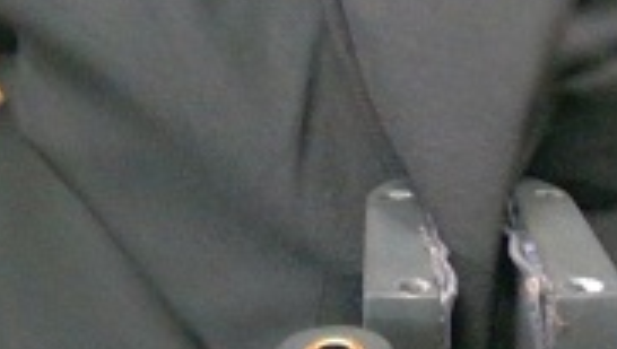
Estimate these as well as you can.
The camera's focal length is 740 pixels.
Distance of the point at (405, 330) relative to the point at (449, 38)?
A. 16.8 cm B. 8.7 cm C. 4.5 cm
C.
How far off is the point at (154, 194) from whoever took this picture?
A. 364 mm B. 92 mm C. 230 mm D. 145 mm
D.
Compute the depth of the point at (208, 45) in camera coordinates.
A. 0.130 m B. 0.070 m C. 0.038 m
A.
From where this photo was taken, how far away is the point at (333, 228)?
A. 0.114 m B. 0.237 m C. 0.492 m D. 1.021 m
A.
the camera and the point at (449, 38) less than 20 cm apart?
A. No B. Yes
B.
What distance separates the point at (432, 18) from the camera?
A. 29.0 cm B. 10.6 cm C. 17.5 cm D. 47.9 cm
B.
